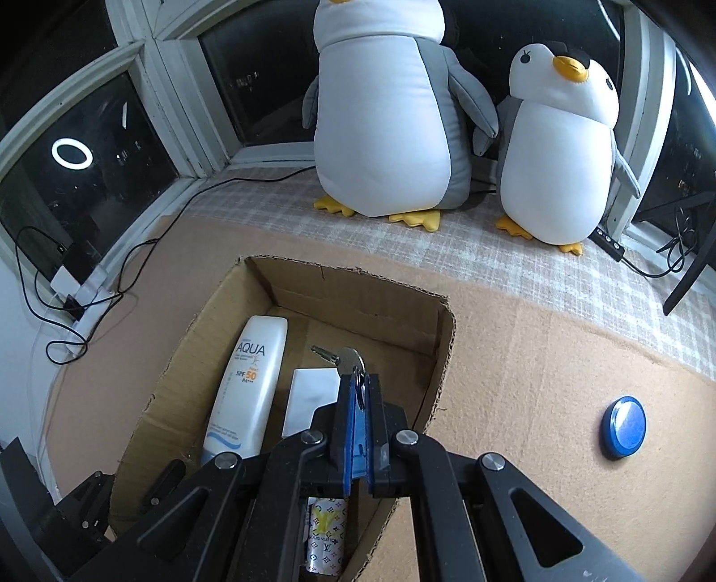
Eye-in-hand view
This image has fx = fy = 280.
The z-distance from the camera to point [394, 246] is 0.27 meters.
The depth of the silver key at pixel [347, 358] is 0.13 meters.
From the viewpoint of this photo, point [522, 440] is 0.15 meters away.
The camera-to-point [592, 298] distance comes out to 0.20 meters.
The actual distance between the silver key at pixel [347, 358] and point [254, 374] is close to 0.09 meters.
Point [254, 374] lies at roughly 0.18 meters from the camera.
